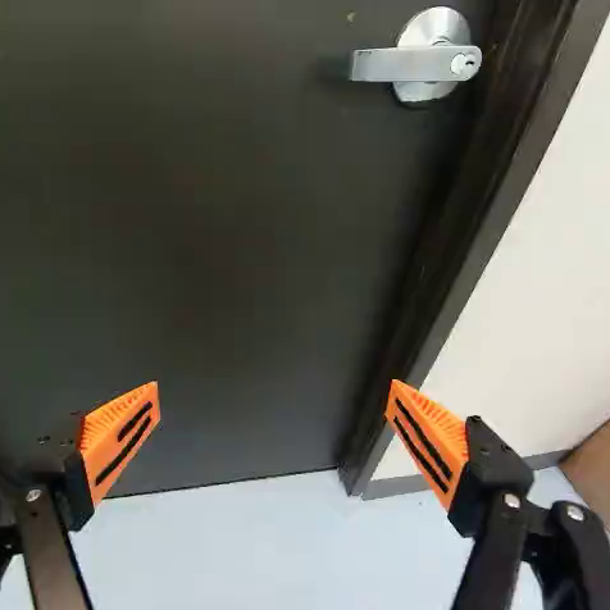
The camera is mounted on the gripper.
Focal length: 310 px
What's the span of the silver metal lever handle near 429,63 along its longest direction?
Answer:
12.0 centimetres end to end.
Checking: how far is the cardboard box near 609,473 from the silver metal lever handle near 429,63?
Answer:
Around 109.7 centimetres.
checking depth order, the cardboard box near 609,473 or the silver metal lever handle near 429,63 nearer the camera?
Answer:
the silver metal lever handle
